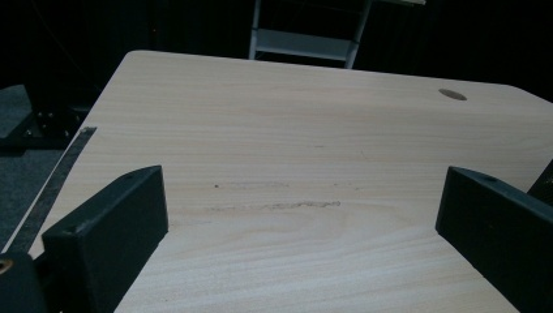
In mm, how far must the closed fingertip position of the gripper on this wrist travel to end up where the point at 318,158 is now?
175

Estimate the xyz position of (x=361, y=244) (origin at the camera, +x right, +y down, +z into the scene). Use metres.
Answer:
(0.062, 0.063, 0.204)

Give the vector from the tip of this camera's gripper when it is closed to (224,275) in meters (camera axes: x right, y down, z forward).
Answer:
(-0.041, 0.064, 0.057)

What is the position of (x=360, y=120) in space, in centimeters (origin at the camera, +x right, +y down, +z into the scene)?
(10.9, -4.7, 36.9)

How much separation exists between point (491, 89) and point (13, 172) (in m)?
1.531

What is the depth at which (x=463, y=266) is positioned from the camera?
20.1 cm

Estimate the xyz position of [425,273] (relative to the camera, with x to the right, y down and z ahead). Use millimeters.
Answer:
(102, 79, 191)

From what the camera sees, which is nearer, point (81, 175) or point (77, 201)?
point (77, 201)

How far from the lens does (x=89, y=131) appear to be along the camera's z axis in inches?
10.57

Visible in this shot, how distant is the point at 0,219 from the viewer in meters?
0.900

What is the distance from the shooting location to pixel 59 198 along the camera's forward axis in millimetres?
199

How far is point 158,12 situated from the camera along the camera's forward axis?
4.275ft

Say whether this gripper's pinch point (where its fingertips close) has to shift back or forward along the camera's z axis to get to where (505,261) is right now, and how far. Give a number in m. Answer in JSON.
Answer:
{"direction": "back", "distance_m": 0.048}

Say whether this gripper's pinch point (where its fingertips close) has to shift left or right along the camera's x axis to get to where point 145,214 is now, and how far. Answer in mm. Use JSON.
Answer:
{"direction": "left", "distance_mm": 45}

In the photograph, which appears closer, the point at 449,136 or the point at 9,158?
the point at 449,136

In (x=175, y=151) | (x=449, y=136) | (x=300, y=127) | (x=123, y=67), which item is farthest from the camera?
(x=123, y=67)

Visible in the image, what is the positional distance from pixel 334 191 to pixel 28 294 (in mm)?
221

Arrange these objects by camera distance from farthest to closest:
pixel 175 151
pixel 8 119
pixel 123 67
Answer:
pixel 8 119 → pixel 123 67 → pixel 175 151

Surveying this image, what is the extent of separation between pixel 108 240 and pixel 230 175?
0.183m

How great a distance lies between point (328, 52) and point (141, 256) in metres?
2.252

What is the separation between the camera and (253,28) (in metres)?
1.942

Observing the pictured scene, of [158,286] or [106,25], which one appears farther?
[106,25]

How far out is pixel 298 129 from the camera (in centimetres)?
32.6

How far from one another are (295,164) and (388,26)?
7.923 ft

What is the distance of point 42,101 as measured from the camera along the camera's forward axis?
1.179 metres

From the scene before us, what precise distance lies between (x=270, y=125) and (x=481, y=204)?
0.263 meters

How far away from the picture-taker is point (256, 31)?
1.959 metres
